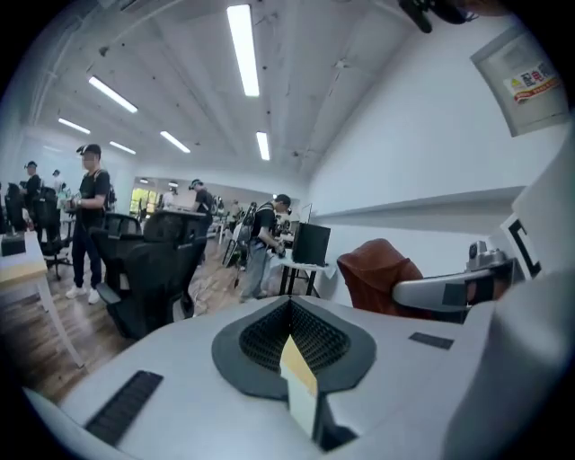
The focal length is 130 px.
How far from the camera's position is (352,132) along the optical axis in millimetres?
1724

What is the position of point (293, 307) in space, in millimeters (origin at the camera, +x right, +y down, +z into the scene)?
(4, 61, 95)

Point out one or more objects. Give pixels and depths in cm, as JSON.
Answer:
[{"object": "cloth", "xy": [378, 269], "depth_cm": 12.6}]

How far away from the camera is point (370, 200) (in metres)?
1.152

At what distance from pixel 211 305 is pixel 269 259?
988 mm

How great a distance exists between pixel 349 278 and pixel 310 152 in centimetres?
390.8

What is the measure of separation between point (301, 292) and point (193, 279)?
194.7 centimetres

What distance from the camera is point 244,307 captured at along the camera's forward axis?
0.083 metres

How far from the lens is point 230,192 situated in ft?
15.650

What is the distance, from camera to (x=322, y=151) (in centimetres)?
322.1

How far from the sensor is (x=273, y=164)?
4681 mm

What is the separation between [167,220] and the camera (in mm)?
484

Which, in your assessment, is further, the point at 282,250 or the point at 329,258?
the point at 329,258

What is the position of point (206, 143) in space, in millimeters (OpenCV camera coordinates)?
(-2604, -2708, 3495)

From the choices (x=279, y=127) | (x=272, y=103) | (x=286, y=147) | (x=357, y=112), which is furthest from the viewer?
(x=286, y=147)

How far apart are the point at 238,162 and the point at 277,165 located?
55.93 inches

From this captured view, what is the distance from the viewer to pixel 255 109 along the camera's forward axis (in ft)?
7.509

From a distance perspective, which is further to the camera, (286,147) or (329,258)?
(286,147)
